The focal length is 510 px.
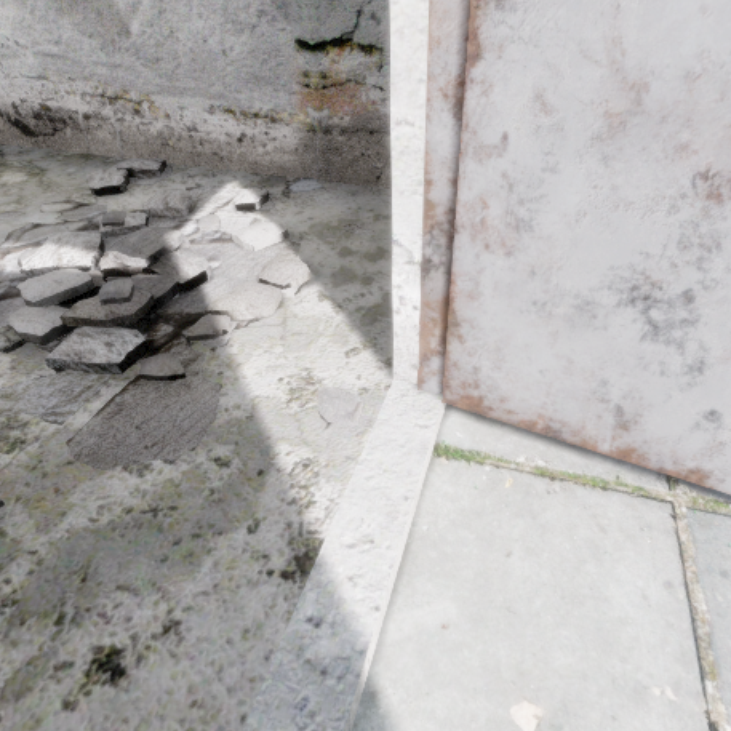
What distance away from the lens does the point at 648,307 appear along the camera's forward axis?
1.23 m

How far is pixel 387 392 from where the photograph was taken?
1848 mm

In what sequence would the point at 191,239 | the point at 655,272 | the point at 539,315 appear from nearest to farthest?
the point at 655,272 → the point at 539,315 → the point at 191,239

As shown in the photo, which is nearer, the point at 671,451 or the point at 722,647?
the point at 722,647

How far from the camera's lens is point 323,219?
298 cm

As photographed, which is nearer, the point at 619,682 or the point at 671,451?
the point at 619,682

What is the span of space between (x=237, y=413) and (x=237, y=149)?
2.40 m

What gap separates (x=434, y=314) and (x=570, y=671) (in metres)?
1.03

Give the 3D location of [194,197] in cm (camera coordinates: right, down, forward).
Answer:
(-103, -104, 325)

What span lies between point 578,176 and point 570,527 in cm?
101

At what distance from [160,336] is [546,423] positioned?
1527 millimetres

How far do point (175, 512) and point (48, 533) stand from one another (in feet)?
1.05

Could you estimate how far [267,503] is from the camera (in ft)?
4.99

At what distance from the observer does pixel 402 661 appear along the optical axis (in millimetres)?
1266

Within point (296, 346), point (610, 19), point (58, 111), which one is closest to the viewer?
point (610, 19)

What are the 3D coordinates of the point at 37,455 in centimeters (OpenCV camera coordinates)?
(-100, 27, 171)

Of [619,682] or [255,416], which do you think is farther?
[255,416]

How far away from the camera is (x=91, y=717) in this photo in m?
1.15

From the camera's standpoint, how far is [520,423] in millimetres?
1673

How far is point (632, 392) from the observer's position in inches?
54.9

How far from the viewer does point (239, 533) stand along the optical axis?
4.77 feet

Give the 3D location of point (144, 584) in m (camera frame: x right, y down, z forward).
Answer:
(-0.54, 0.54, 1.36)

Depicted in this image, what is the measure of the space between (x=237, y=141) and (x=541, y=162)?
9.32ft
